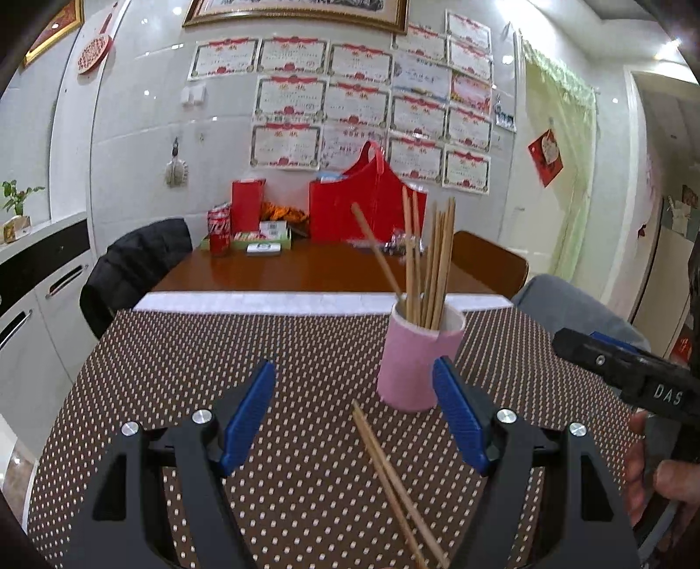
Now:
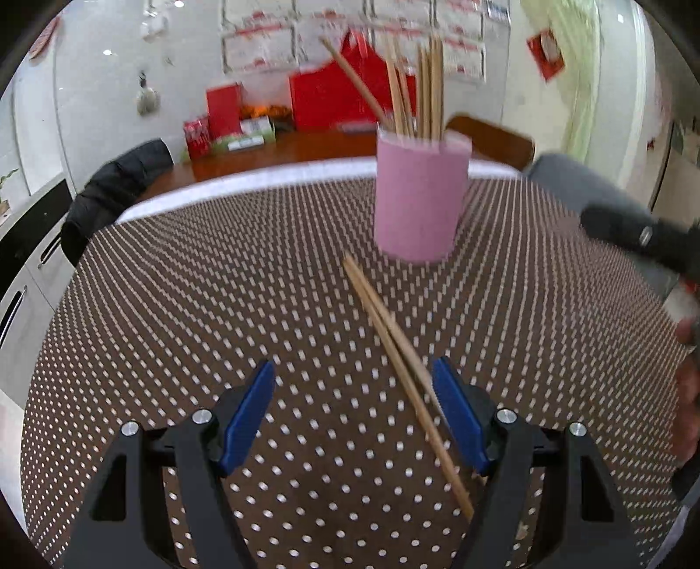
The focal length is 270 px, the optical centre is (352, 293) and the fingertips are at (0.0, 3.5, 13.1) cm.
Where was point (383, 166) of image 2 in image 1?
[392, 336]
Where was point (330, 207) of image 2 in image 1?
[340, 345]
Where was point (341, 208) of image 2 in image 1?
[350, 346]
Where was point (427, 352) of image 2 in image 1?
[411, 486]
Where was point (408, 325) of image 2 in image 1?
[399, 465]
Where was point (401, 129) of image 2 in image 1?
[410, 314]
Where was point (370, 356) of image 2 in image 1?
[369, 487]
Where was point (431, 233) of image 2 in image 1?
[424, 391]
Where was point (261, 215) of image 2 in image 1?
[277, 340]
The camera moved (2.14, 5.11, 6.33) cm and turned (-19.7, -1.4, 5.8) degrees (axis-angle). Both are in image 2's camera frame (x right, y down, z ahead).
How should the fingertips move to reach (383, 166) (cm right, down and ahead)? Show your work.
Match in image 1: (392, 336)
Lens distortion: too large to triangulate
Estimated depth ≈ 20.1 cm
Right of the camera ≈ 2.6 cm
Down from the camera ≈ -10.3 cm
From the fingertips = (right, down, depth) - fingertips = (2.6, -10.3, 20.1) - (0.0, 3.5, 13.1) = (2.6, -13.8, 7.0) cm
Is that point where the fingertips would close? no
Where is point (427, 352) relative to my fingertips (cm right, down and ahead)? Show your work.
Match in image 1: (411, 486)
Lens distortion: too large to triangulate
Estimated depth ≈ 17.3 cm
Right of the camera ≈ 5.0 cm
Down from the camera ≈ 4.0 cm
From the fingertips = (right, down, depth) - fingertips = (5.0, 4.0, 17.3) - (0.0, 3.5, 13.1) = (5.0, 0.5, 4.2) cm
Is that point where the fingertips would close? no
